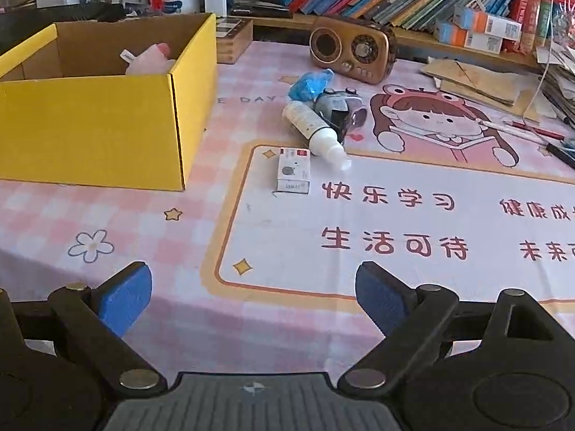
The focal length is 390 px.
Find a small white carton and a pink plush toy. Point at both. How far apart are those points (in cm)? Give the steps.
Small white carton: at (293, 171), depth ~ 36.2 cm
Pink plush toy: at (152, 63), depth ~ 43.6 cm
Difference across the image ~ 20.5 cm
Depth difference = 43.6 - 36.2 = 7.4 cm
Distance = sqrt(difference across the image**2 + depth difference**2) = sqrt(20.5**2 + 7.4**2) = 21.8 cm
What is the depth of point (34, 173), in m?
0.36
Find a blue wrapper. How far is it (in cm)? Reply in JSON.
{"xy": [309, 84], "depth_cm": 43.1}
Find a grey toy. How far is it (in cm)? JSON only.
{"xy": [335, 104], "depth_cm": 43.0}
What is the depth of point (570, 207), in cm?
33.8
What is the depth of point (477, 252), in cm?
29.6
